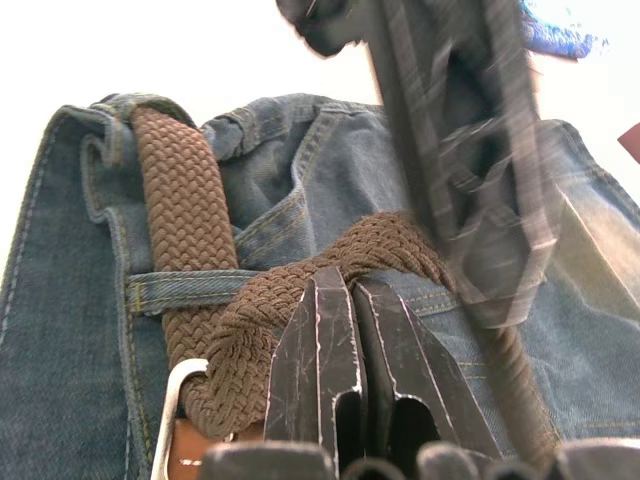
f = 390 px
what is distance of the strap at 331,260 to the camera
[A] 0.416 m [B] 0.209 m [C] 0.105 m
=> [C]
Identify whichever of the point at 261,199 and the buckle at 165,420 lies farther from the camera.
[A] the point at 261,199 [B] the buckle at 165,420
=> [A]
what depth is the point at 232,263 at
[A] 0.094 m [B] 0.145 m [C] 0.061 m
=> [B]
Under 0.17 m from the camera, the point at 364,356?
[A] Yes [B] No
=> [A]
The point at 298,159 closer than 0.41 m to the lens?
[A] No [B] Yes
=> [B]
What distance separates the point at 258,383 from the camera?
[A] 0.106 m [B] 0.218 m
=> [A]
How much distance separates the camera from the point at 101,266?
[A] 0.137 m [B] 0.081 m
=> [A]
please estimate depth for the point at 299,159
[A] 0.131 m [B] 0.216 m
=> [B]
